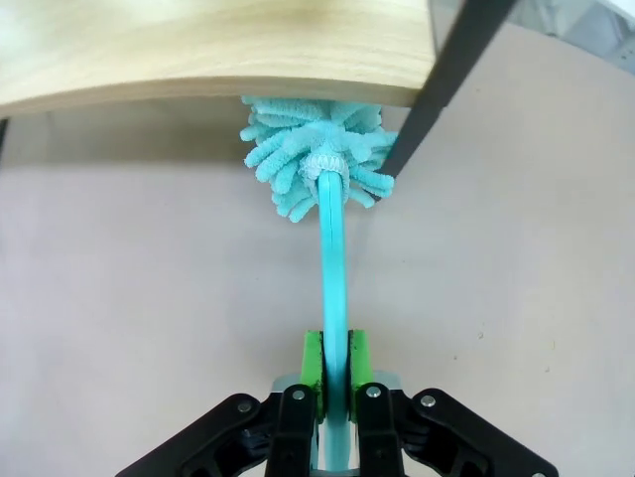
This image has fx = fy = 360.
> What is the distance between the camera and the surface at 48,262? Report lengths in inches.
10.5in
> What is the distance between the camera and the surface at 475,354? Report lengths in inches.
10.2in
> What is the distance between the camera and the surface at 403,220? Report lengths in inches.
10.5in
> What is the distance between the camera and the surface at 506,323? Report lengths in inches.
10.3in
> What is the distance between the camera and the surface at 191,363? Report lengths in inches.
10.3in
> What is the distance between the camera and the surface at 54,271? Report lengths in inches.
10.5in
